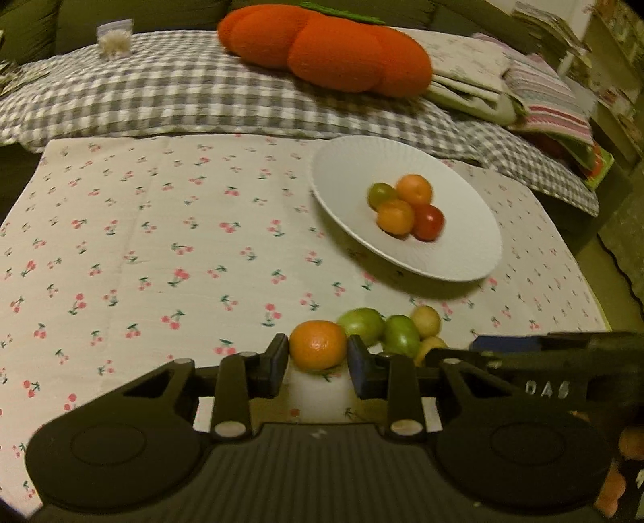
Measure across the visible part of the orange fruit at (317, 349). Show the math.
Actual size ~ 2.6 cm
Edge pixels: (317, 320), (317, 370)
Size in the image = 370 - 320 = 50 px
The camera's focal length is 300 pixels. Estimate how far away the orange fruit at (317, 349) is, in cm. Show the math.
Depth = focal length * actual size / size in the image = 300 * 2.6 / 50 = 15.6 cm
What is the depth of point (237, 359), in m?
0.100
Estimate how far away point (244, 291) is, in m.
0.219
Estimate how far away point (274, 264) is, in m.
0.238
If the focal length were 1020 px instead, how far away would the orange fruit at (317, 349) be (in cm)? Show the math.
Depth = focal length * actual size / size in the image = 1020 * 2.6 / 50 = 53.0 cm
